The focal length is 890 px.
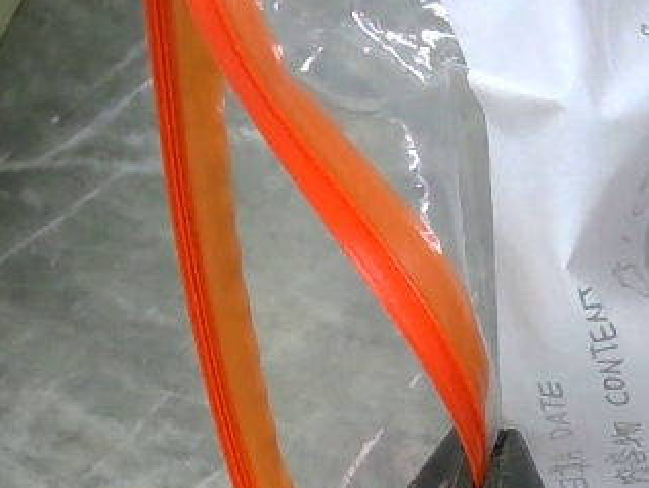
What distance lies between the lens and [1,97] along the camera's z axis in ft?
1.140

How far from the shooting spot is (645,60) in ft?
0.463

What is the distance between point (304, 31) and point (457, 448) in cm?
23.8

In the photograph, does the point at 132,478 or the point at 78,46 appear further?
the point at 78,46

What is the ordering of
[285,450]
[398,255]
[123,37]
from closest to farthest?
1. [398,255]
2. [285,450]
3. [123,37]

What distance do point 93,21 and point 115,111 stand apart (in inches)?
1.39

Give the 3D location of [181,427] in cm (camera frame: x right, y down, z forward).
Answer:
(-4.7, 6.2, 31.1)

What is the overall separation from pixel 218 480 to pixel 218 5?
20.9 centimetres

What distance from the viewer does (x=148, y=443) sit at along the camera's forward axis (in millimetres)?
310

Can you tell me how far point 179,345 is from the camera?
31.8cm

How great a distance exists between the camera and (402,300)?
11.9 centimetres

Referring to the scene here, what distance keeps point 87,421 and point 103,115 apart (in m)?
0.107

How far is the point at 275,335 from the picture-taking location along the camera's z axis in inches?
12.40

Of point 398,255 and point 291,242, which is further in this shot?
point 291,242

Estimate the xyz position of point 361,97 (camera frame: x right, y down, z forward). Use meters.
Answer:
(0.015, -0.052, 0.332)

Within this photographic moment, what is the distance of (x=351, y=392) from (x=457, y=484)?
0.199 m

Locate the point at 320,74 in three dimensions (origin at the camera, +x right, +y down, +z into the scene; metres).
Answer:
(0.000, -0.060, 0.335)

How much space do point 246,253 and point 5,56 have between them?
0.112m

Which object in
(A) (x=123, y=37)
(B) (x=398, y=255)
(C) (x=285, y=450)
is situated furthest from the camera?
(A) (x=123, y=37)

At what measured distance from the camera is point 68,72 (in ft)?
1.140

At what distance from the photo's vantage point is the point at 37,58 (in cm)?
35.0

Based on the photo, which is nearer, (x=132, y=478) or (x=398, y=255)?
(x=398, y=255)

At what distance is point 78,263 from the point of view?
1.079 ft
